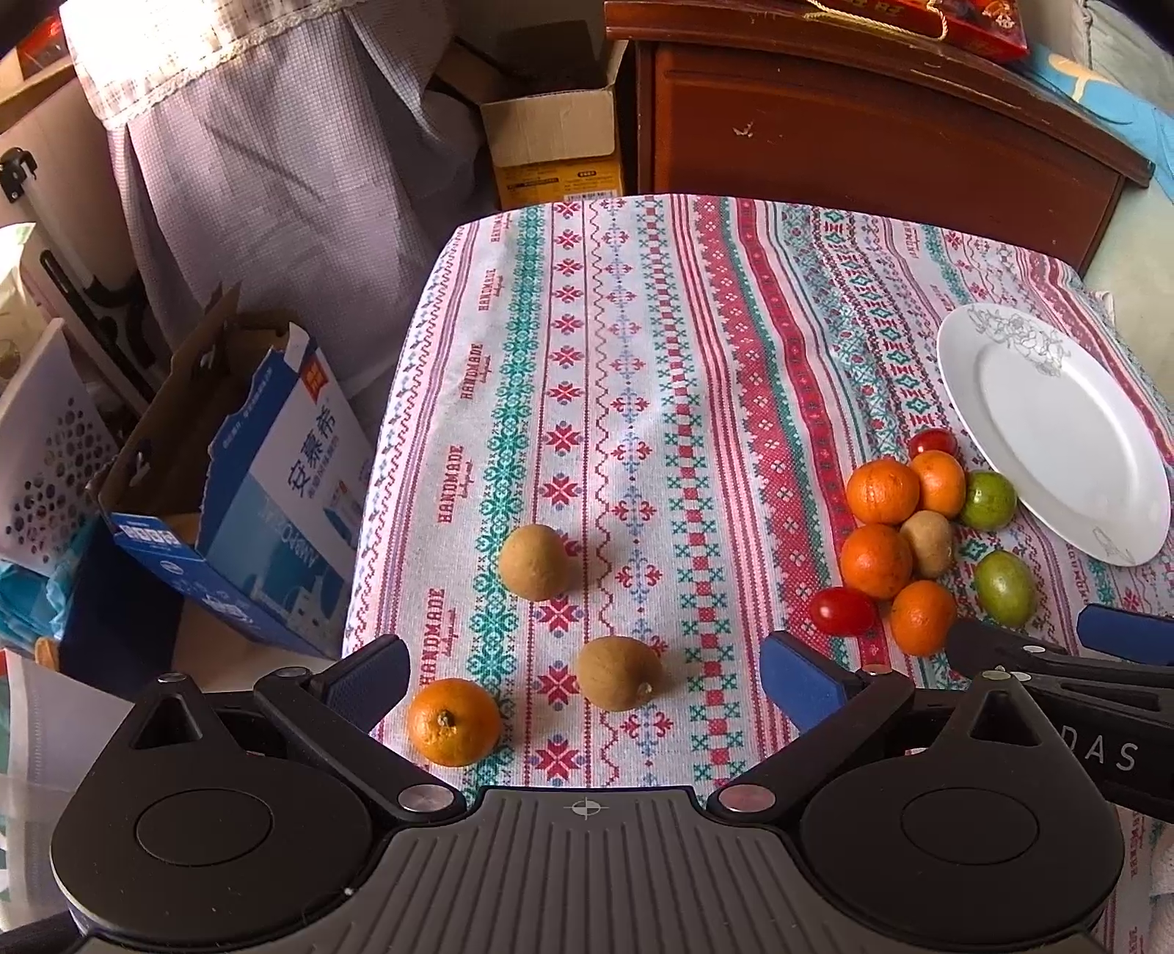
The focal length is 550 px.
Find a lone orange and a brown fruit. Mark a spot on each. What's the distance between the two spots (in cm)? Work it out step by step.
Lone orange: pixel (454, 723), depth ≈ 16.3 cm
Brown fruit: pixel (620, 674), depth ≈ 17.0 cm
Offset in the image plane ≈ 5.6 cm
Depth offset = 17.0 - 16.3 = 0.7 cm
Total distance = √(offset in the image plane² + depth offset²) = √(5.6² + 0.7²) = 5.6 cm
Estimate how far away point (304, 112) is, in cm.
31.8
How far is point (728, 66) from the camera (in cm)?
27.0
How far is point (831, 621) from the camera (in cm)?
19.3
